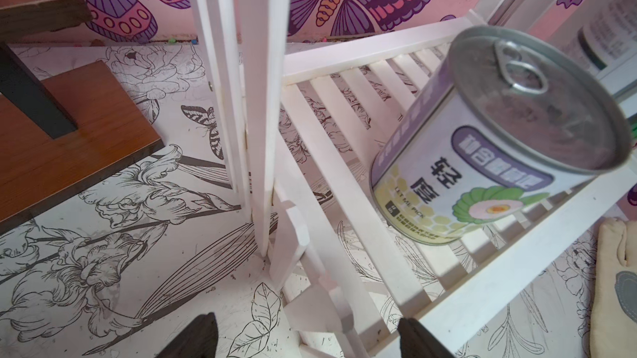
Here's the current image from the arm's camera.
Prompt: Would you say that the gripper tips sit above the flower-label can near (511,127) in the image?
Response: no

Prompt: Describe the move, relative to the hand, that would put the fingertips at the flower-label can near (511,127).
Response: 3 in right, 3 in up, 1 in forward

